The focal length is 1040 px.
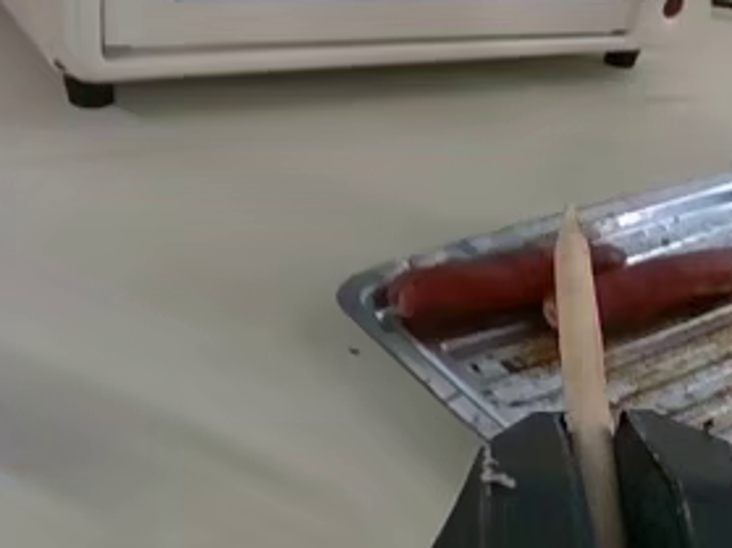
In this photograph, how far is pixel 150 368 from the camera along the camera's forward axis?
0.30m

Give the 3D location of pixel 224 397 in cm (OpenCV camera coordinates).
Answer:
(-3.9, 3.5, 29.1)

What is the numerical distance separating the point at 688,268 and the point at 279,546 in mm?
177

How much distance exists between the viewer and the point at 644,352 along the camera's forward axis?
0.33 meters

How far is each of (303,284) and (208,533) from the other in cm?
11.3

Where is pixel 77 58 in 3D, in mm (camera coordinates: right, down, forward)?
(-107, -79, 417)

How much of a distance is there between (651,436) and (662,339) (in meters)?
0.27

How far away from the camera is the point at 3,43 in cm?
47.9

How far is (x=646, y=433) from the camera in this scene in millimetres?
82

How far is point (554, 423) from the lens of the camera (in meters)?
0.09

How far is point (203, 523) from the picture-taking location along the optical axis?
251mm

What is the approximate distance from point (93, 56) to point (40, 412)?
18.1 cm

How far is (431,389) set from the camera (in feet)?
0.97

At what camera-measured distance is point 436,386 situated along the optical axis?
0.30 metres

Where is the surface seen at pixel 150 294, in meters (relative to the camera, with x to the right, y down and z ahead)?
(-0.065, 0.007, 0.328)

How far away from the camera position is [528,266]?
1.081ft

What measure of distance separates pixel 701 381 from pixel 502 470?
259 millimetres

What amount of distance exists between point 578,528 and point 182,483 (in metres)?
0.20
